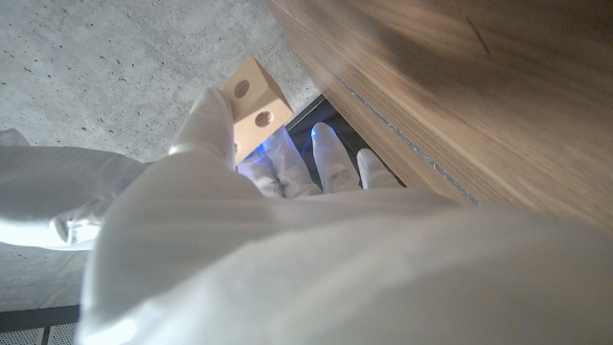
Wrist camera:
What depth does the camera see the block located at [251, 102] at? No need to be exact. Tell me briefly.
The z-distance from the camera to the block located at [251, 102] is 5 in.

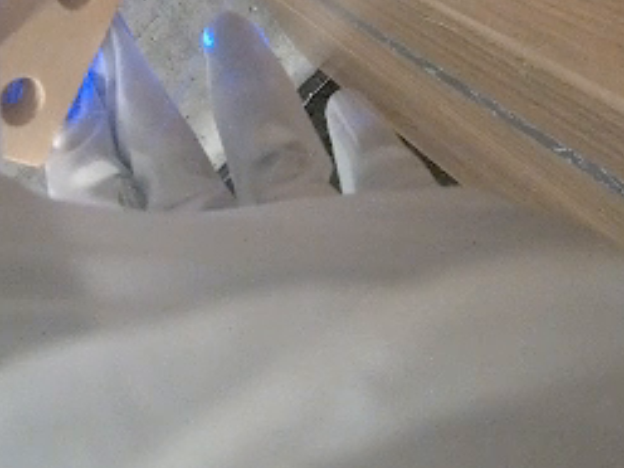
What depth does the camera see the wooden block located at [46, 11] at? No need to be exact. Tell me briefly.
The z-distance from the camera to the wooden block located at [46, 11] is 5 in.

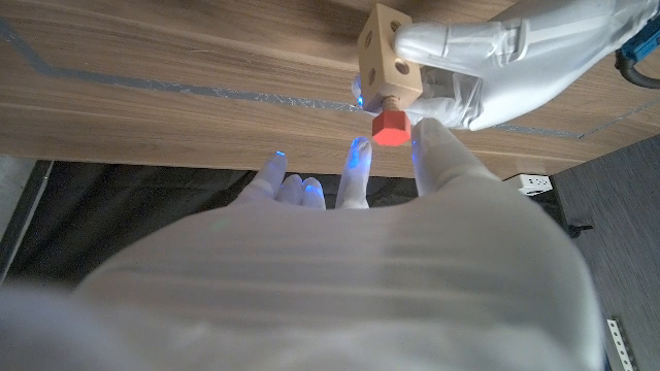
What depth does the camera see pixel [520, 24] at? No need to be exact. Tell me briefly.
The z-distance from the camera to pixel [520, 24] is 5 in.

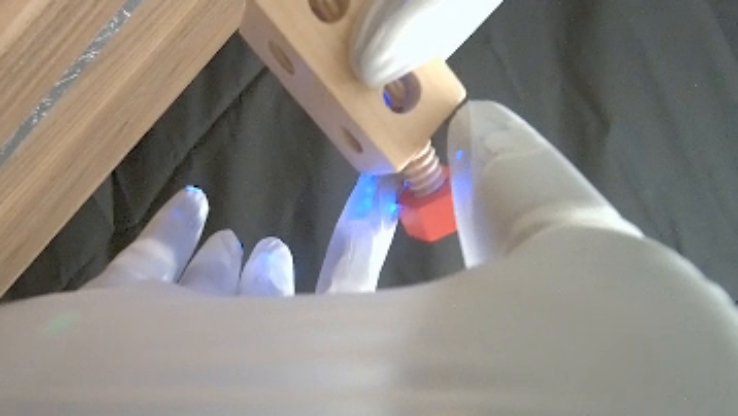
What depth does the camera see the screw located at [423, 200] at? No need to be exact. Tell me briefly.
The z-distance from the camera to the screw located at [423, 200] is 6 in.

